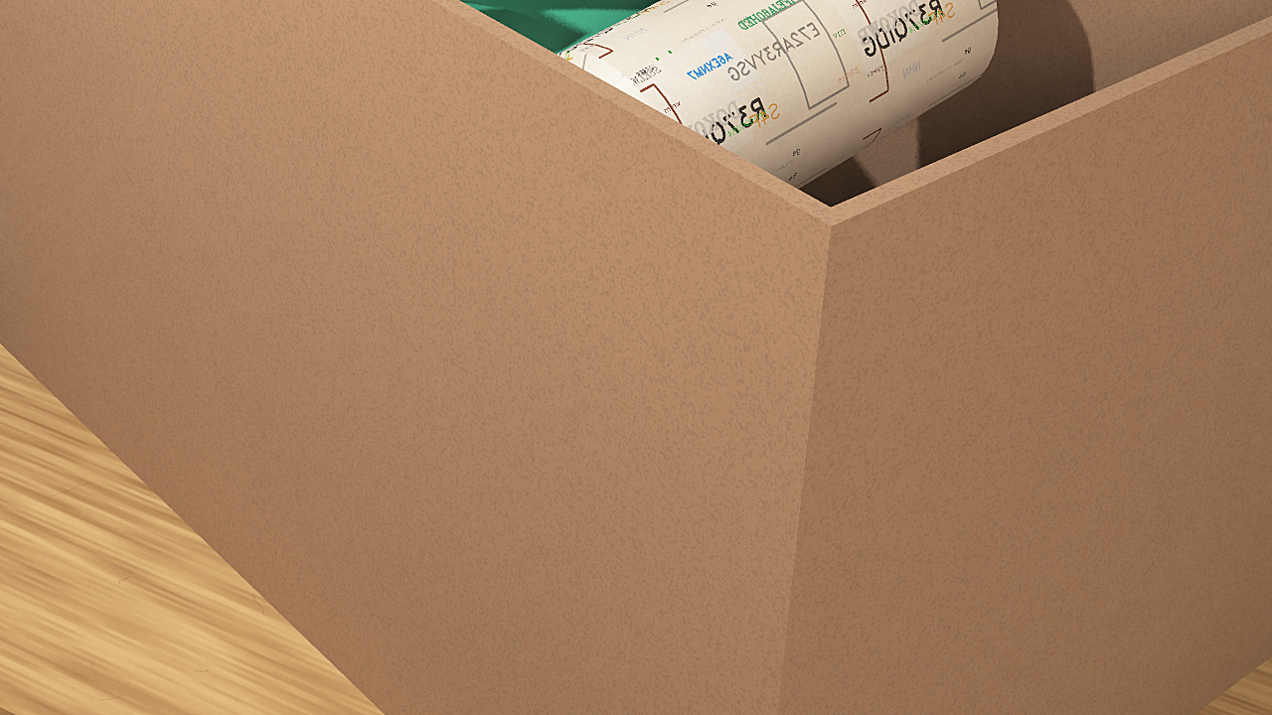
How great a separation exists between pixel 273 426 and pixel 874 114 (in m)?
0.19

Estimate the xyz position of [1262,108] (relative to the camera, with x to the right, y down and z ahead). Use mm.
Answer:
(130, -52, 406)

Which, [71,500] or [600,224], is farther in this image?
[71,500]

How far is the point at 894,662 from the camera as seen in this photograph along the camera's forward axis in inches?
16.12

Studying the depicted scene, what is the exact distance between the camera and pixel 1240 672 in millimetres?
554

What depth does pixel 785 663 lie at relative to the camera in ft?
1.24

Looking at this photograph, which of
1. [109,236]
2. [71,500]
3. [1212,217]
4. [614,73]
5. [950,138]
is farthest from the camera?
[950,138]

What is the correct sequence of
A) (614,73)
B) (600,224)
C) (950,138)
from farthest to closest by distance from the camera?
(950,138)
(614,73)
(600,224)

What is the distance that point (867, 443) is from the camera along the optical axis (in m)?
0.36

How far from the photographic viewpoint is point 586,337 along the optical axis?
1.282ft

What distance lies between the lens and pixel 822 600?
0.38m

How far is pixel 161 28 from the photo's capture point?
489 mm

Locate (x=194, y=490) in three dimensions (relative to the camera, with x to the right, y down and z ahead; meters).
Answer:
(-0.131, 0.039, 0.581)

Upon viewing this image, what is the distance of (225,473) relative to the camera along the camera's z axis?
559 mm

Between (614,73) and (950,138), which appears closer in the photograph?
(614,73)

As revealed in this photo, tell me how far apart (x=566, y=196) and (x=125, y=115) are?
194 millimetres

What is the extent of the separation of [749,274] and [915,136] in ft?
1.09

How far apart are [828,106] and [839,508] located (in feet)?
0.63

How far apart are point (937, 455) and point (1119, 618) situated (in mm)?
122

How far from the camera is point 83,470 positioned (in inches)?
24.23

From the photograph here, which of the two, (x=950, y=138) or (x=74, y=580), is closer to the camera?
(x=74, y=580)

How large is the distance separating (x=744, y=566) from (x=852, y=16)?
0.691 feet

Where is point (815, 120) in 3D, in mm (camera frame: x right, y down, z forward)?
(49, -64, 530)
